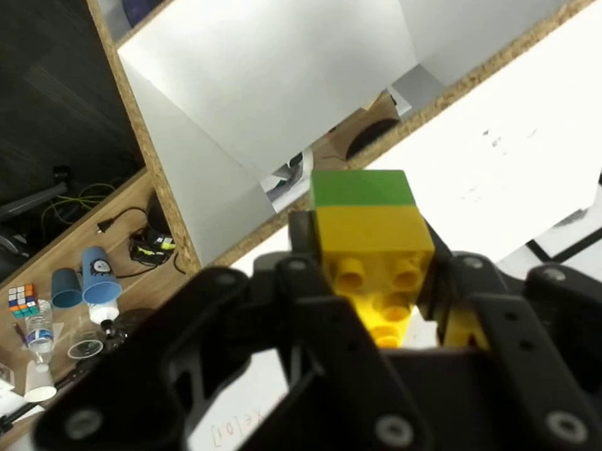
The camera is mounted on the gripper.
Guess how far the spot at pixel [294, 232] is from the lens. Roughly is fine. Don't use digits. Fifteen centimetres
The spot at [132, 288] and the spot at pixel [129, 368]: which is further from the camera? The spot at [132, 288]
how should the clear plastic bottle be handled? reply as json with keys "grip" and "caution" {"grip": "gentle, around the middle of the body", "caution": "thin plastic can crumple if squeezed hard"}
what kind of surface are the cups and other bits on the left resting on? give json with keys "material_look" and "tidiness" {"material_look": "brown wood", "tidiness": "cluttered"}
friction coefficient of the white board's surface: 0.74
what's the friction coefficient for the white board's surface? the white board's surface has a friction coefficient of 0.74.
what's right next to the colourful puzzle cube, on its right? a blue cup is just to the right of the puzzle cube.
